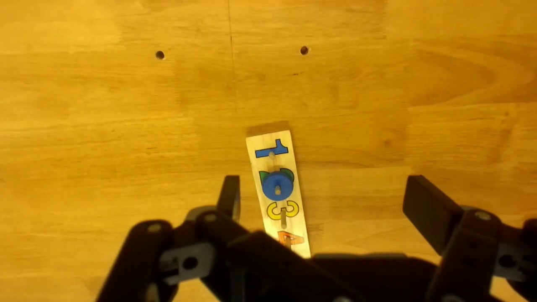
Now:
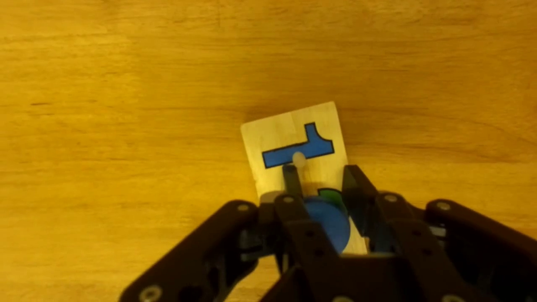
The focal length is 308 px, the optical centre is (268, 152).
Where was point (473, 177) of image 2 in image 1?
[356, 174]
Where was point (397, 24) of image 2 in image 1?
[319, 109]
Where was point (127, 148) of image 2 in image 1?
[194, 167]
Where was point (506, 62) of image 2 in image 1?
[369, 124]
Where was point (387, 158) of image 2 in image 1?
[317, 167]
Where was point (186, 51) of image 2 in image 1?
[221, 123]
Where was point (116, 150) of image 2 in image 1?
[189, 168]
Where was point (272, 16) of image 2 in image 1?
[261, 106]
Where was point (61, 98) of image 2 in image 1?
[161, 145]
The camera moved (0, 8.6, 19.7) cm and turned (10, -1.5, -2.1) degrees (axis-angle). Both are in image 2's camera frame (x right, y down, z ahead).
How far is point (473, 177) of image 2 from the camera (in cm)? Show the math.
In image 1: (356, 174)
Lens distortion: small
Corrected for the turn = (356, 174) rotated by (-10, 1.5, 2.1) degrees = (366, 233)
Shift in x = 366 - 473 = -107 px
Pixels from centre = 366 - 268 = 98 px
Depth = (focal length * move right - pixels from centre * move ahead) / shift = (308 * 0 - 98 * 19.7) / (-107) = (0 - 1930.6) / (-107) = -1930.6 / (-107) = 18.0 cm
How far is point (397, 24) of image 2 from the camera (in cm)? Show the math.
In image 1: (319, 109)
Lens distortion: small
Corrected for the turn = (319, 109) rotated by (-10, 1.5, 2.1) degrees = (327, 165)
Shift in y = 165 - 24 = 141 px
Pixels from centre = 165 - 152 = 13 px
Depth = (focal length * move down - pixels from centre * move ahead) / shift = (308 * 8.6 - 13 * 19.7) / 141 = (2648.8 - 256.1) / 141 = 2392.7 / 141 = 17.0 cm
